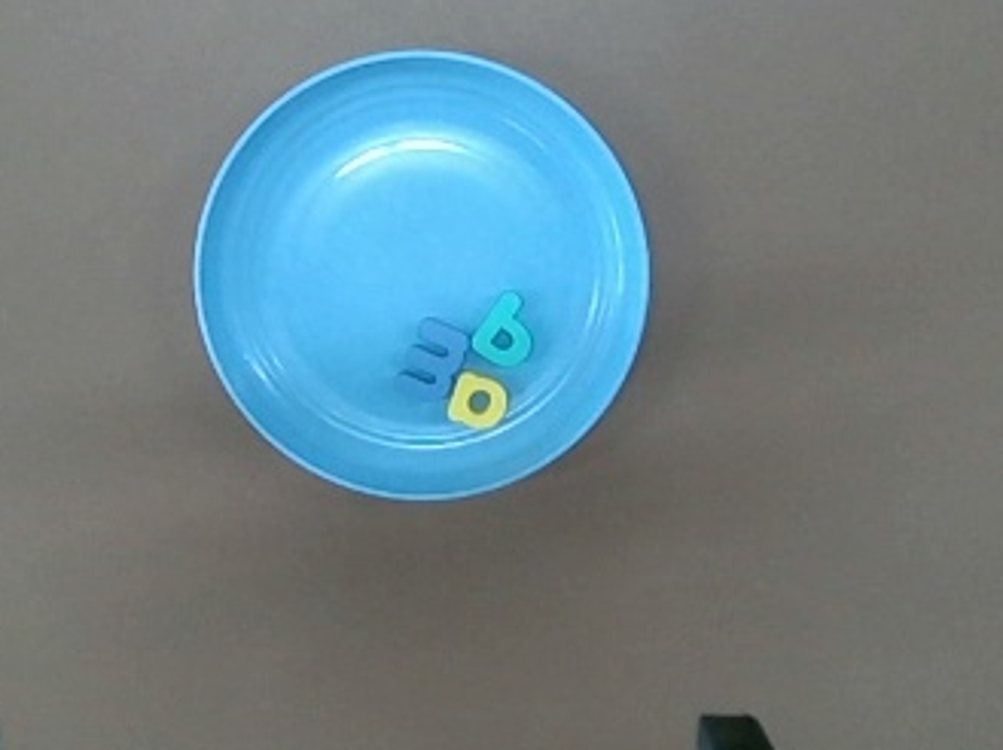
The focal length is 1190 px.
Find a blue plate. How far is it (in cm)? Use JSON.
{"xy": [422, 184], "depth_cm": 52.6}
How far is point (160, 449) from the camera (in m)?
0.554
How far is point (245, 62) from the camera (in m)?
0.525
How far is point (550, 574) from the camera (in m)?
0.558
